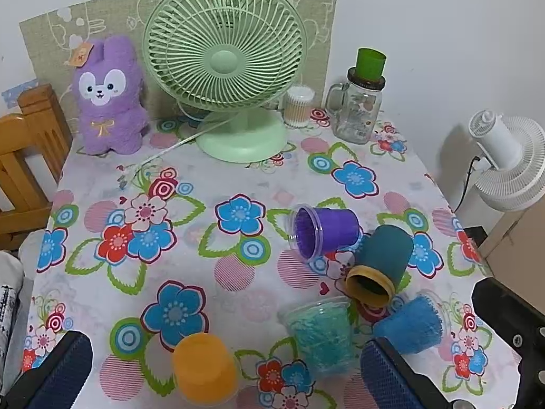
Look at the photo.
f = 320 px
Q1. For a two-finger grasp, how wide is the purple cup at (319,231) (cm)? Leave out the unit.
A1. 6.3

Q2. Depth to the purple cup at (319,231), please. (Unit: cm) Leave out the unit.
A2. 38.8

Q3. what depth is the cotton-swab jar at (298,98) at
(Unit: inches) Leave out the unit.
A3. 22.6

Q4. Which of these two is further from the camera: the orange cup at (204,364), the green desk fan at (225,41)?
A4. green desk fan

